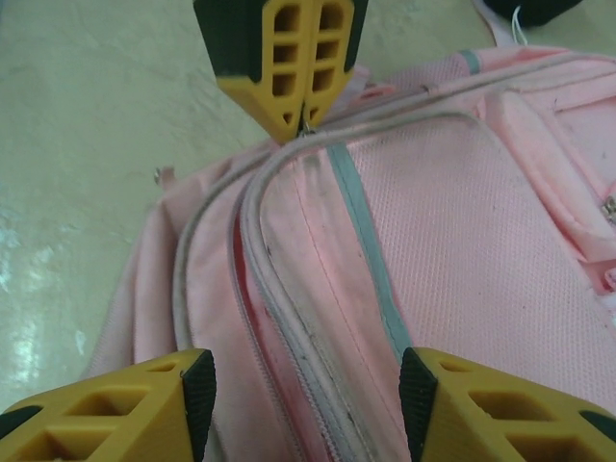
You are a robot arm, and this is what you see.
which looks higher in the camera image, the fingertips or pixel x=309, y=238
pixel x=309, y=238
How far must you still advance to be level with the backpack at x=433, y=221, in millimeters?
~88 mm
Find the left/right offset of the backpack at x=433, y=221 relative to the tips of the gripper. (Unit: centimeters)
5.6 cm to the right
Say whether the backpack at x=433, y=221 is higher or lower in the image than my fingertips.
higher
